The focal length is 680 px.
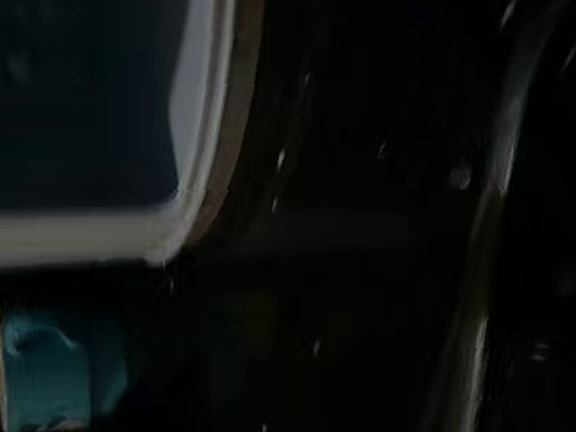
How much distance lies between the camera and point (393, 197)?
14.9 cm

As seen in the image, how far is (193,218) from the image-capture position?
245mm

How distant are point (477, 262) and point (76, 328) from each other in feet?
1.086

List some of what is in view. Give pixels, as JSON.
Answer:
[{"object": "utensil handle", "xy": [459, 386]}]

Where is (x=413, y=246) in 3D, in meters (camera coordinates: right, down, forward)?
(0.027, 0.006, 0.142)

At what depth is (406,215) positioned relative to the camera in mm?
144

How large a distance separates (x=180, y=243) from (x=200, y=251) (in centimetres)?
1.9

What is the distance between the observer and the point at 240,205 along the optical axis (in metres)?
0.235

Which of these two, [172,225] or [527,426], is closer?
[527,426]

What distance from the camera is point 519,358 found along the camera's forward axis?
0.290 ft

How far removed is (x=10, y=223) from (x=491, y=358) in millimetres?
168

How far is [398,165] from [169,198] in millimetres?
116

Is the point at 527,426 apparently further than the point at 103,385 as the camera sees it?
No

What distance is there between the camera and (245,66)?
21.4cm

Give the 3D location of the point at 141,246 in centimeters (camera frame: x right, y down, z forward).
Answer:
(-5.7, 1.2, 26.1)

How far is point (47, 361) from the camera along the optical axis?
39.5cm

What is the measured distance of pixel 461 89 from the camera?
0.126 meters

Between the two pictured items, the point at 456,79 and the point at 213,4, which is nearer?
the point at 456,79
